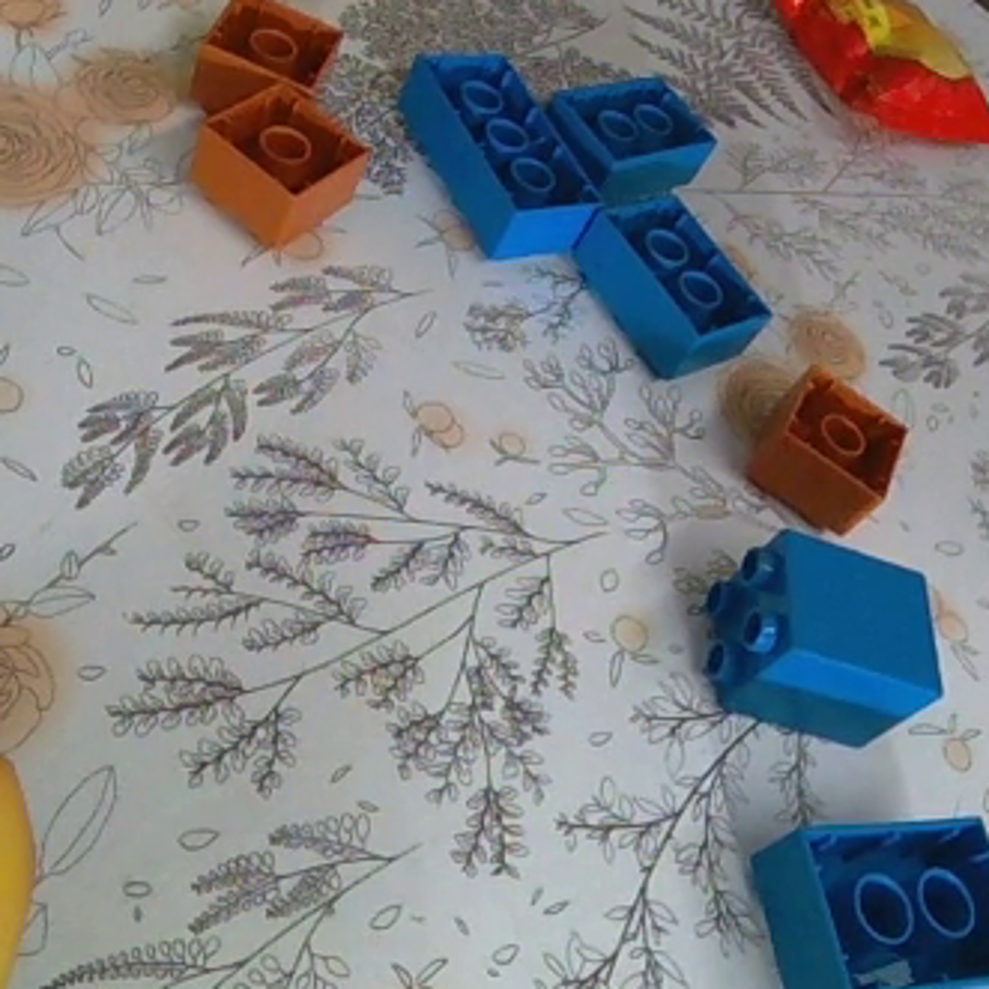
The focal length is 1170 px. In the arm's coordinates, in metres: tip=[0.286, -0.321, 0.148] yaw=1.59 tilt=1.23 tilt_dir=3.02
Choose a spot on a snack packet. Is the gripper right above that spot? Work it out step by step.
Snack packet: pixel (879, 49)
Going straight down, the gripper lands: below the image
Error right in the image ~ 0.194 m
Error up in the image ~ 0.364 m
Image right, in the arm's axes = (cos(yaw), sin(yaw)) = (cos(1.59), sin(1.59)) = (-0.019, 1.000)
Image up, in the arm's axes = (-sin(yaw), cos(yaw)) = (-1.000, -0.019)
Move = error right * image right + error up * image up = 0.194 * (-0.019, 1.000) + 0.364 * (-1.000, -0.019) = (-0.368, 0.187) m
New position = tip + move = (0.286, -0.321) + (-0.368, 0.187) = (-0.082, -0.134) m
Distance to move = sqrt((-0.368)**2 + 0.187**2) = 0.413 m
Lined up (within 0.02 m)? 0.413 >= 0.02, so no
